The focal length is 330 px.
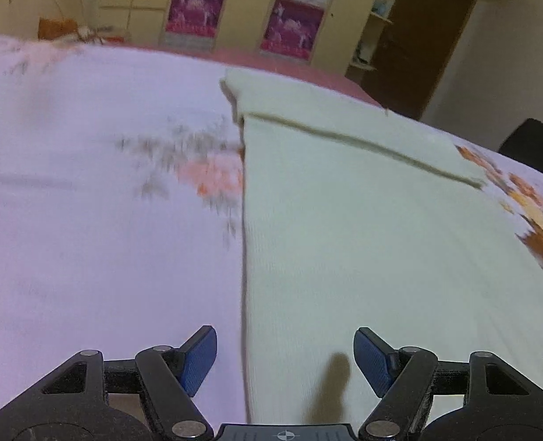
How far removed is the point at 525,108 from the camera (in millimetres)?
2031

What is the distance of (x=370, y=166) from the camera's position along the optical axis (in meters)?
0.296

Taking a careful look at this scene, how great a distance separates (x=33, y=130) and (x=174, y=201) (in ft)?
0.461

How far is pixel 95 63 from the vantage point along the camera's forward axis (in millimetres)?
322

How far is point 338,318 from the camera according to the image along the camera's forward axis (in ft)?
0.544

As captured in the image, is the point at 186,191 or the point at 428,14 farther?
the point at 428,14

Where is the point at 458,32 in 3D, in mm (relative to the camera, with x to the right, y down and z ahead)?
(1907, -2038, 2626)

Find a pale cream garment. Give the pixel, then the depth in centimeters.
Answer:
(366, 232), 22.6 centimeters

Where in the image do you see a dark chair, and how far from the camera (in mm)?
[532,147], 1856 mm

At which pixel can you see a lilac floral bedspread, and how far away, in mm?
(65, 223), 152 mm

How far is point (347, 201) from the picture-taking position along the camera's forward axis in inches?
9.64

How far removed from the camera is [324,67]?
2.490m

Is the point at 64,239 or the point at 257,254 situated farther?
the point at 257,254

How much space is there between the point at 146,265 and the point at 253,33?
8.357 feet

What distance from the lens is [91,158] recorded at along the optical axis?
0.639 feet

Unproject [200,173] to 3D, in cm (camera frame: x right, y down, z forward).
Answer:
(-4.8, -3.3, 22.0)

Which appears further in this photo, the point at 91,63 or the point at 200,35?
the point at 200,35

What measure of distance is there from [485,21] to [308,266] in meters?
3.707

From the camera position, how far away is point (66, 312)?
120 mm

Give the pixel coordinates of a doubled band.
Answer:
(330, 116)

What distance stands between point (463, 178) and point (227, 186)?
29.5 centimetres
